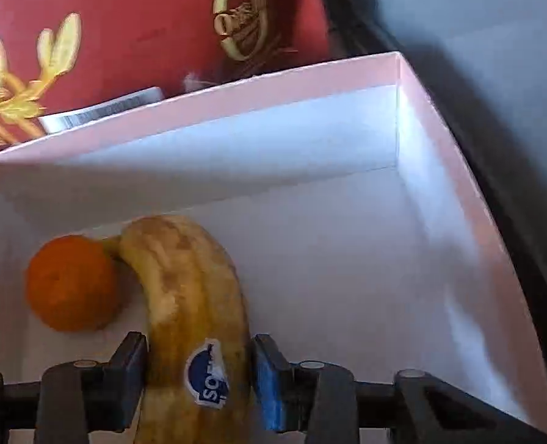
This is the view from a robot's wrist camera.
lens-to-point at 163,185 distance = 0.20 meters.
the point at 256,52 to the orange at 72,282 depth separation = 0.03 meters.
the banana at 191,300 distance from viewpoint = 0.15 meters.
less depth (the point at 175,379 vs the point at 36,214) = The point at 175,379.
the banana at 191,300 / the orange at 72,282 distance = 0.05 meters.
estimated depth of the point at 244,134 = 0.18 meters.
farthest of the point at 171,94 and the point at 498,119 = The point at 171,94.
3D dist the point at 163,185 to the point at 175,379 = 0.09 meters.
